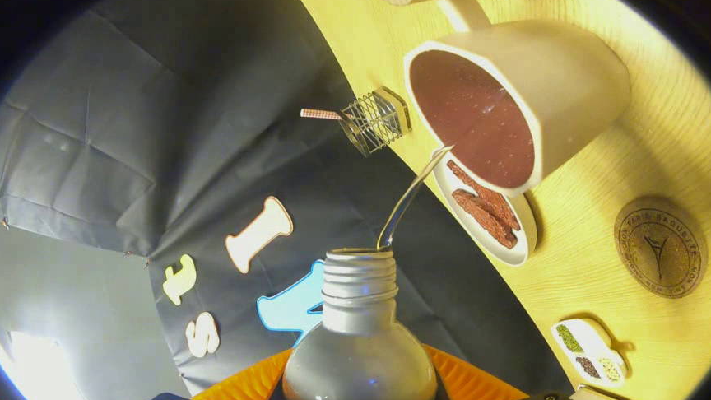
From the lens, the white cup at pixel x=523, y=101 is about 5.5 centimeters away.
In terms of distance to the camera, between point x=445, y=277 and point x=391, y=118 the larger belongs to point x=445, y=277.
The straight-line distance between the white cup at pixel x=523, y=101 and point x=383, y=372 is 10.5 centimeters.
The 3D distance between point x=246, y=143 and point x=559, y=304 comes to 96.5 centimeters.
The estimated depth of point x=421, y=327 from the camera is 51.6 centimeters.
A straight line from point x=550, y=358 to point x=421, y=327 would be 32.5 centimeters long.
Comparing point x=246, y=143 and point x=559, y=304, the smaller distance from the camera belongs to point x=559, y=304.
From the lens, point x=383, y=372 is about 7.4 centimeters away.
